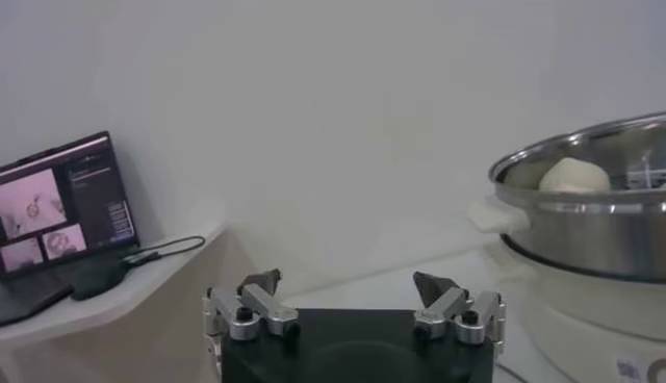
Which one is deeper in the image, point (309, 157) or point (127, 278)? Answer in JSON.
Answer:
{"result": "point (309, 157)"}
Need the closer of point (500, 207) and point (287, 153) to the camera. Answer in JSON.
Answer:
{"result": "point (500, 207)"}
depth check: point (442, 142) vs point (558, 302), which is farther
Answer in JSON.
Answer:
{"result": "point (442, 142)"}
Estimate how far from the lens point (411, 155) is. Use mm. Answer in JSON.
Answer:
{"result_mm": 675}
